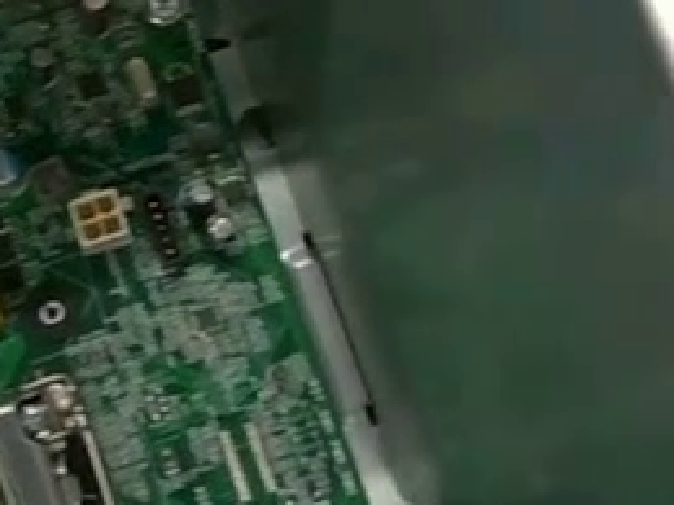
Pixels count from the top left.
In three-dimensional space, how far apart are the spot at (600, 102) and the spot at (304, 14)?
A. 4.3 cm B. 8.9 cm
B
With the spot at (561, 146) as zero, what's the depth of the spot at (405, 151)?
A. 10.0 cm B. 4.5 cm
B
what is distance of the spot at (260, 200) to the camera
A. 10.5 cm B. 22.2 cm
B
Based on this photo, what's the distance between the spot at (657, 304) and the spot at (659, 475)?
2.1 cm
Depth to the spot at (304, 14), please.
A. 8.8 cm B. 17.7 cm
B
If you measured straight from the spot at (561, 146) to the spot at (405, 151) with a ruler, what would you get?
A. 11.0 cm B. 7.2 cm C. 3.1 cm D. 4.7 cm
D
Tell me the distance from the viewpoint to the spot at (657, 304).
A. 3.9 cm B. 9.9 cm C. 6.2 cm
B
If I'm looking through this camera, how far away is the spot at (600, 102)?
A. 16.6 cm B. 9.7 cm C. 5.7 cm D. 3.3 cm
B
